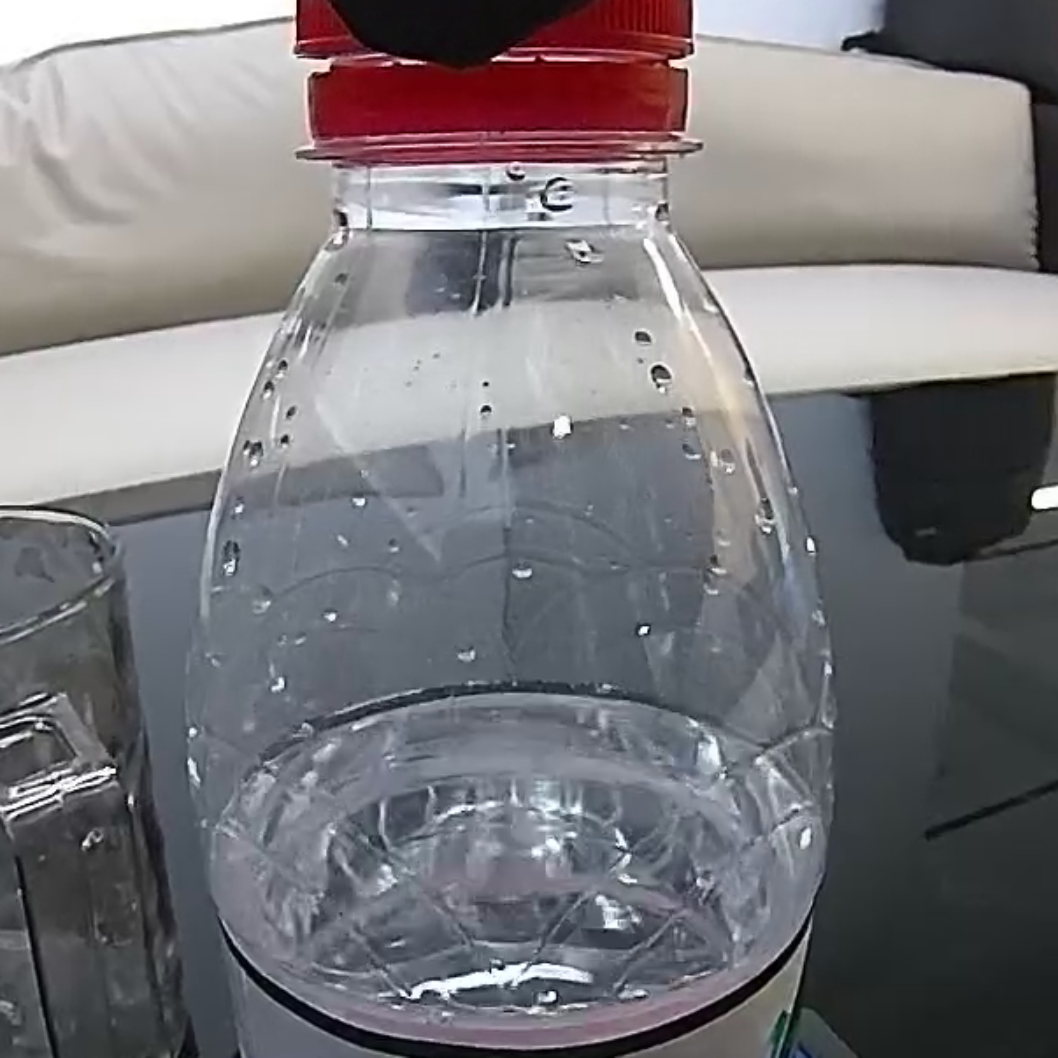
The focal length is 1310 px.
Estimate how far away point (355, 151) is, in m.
0.09
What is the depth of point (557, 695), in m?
0.09
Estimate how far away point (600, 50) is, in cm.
8.5
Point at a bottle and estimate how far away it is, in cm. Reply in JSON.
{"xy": [514, 651], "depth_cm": 9.2}
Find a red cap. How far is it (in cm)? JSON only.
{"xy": [592, 81], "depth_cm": 8.6}
